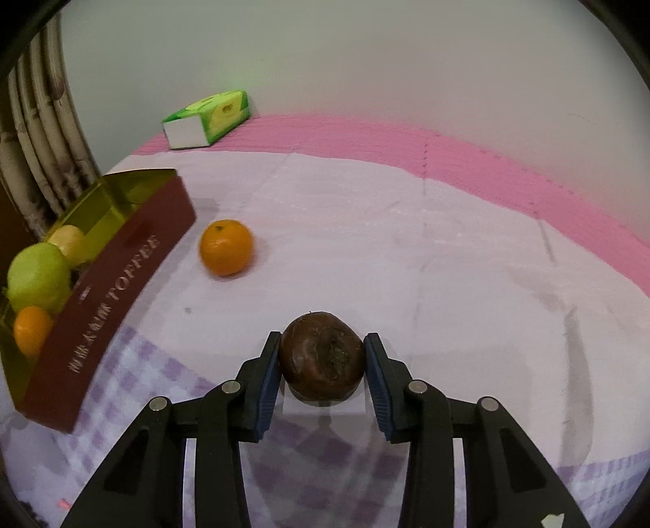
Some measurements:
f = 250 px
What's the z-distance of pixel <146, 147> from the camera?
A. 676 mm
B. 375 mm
B. 375 mm
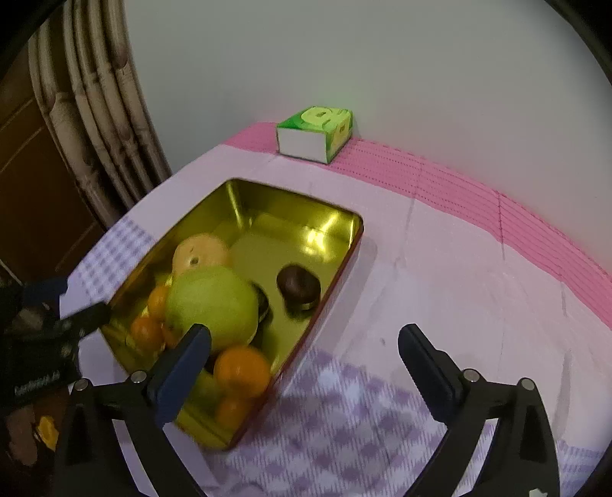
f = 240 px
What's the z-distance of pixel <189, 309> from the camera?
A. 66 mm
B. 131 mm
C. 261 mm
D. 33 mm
B. 131 mm
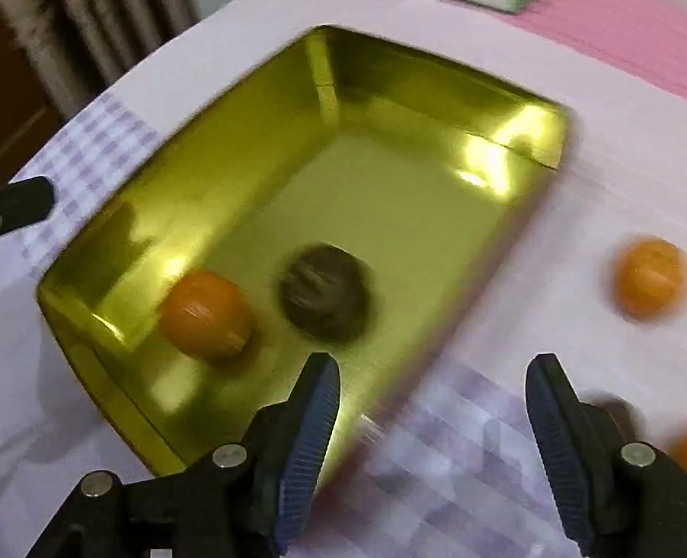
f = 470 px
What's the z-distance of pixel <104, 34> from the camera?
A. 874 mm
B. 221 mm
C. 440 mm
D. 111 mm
A. 874 mm
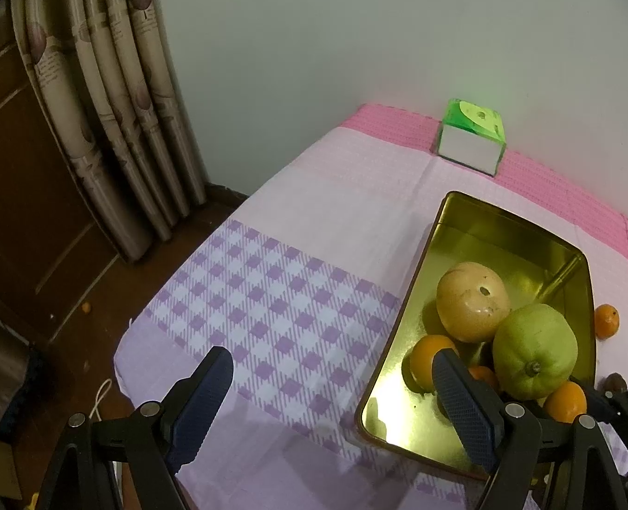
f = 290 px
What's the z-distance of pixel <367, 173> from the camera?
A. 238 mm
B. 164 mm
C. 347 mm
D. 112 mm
C. 347 mm
